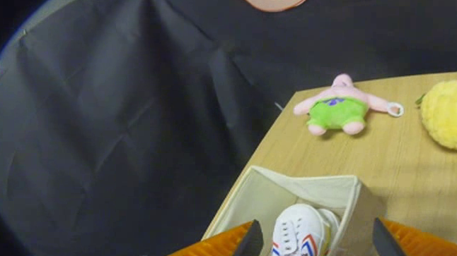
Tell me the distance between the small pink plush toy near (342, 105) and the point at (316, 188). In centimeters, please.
22.6 centimeters
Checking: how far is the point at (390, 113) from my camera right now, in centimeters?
38.1 centimeters
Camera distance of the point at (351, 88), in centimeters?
43.0 centimeters
